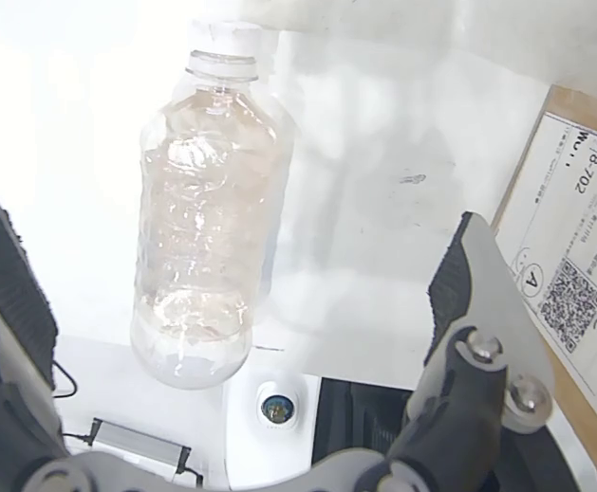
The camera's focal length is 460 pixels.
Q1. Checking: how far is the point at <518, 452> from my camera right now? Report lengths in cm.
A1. approximately 8.6 cm

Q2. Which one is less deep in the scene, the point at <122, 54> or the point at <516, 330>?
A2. the point at <516, 330>

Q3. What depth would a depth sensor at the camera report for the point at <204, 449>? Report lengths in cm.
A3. approximately 127.0 cm

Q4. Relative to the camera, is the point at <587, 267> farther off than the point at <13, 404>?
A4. yes

